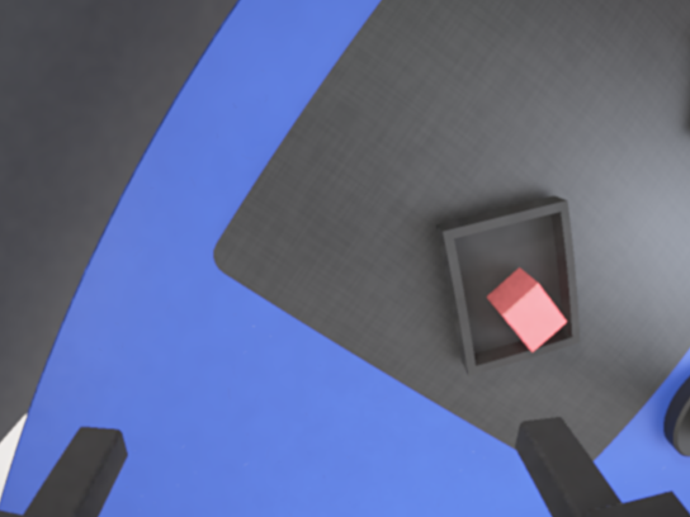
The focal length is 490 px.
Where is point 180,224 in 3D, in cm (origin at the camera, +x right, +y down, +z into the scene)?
(-10.2, -2.1, 29.7)

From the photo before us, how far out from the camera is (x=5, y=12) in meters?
0.33

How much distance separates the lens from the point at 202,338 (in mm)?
319

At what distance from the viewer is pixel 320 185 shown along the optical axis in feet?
0.96

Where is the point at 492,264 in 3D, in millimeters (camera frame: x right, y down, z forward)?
(95, 3, 308)

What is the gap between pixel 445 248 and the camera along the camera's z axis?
0.948 feet

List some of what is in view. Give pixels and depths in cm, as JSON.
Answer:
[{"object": "tray", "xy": [496, 264], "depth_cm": 30.8}, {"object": "block", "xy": [527, 308], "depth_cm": 28.1}]

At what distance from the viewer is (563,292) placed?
308mm

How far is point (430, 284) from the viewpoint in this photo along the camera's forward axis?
0.31m

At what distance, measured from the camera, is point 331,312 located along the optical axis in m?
0.32

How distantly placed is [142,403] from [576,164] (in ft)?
1.13

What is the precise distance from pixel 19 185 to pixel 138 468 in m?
0.42

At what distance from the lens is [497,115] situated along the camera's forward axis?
285 mm
